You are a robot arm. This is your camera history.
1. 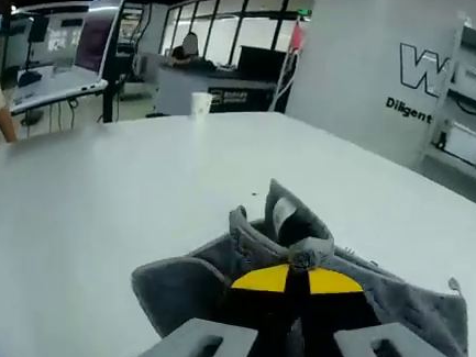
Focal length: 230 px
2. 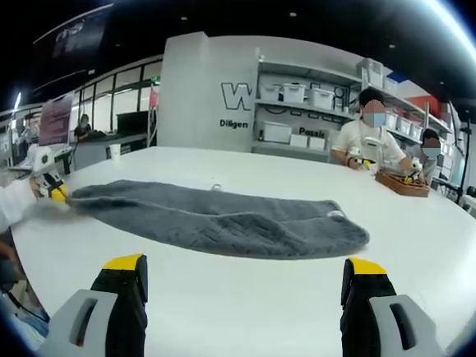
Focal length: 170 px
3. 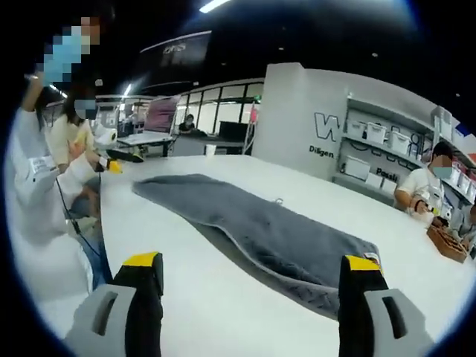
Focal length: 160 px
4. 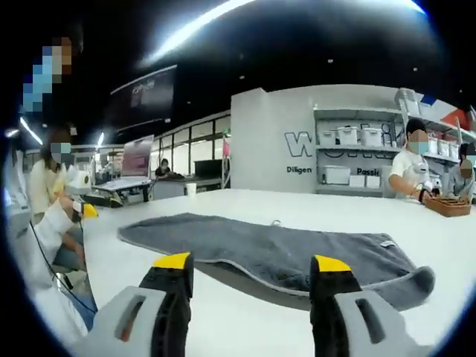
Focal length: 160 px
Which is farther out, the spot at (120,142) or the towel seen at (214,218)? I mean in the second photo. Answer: The spot at (120,142)
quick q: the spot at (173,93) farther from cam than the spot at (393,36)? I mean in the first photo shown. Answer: Yes
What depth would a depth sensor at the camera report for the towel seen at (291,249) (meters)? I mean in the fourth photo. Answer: Approximately 0.31m
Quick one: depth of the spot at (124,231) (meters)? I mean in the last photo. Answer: Approximately 0.34m
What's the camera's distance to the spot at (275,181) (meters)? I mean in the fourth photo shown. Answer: Approximately 2.94m
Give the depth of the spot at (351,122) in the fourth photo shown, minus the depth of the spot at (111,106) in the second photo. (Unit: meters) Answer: -1.35m
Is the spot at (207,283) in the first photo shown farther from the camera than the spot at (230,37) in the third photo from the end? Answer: No
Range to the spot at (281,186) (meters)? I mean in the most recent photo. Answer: Approximately 2.90m
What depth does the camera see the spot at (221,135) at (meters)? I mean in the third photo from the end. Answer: Approximately 2.82m
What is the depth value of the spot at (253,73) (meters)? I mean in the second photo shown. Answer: Approximately 2.45m
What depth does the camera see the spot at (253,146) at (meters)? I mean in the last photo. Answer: Approximately 3.02m
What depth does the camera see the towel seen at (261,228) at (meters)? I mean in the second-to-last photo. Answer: Approximately 0.35m
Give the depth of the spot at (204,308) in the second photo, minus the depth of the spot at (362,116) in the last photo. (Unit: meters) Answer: -1.67m
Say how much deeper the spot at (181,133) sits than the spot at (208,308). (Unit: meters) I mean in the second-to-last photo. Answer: Approximately 2.92m
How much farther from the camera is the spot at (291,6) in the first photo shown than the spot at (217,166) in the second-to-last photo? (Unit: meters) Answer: 2.09m
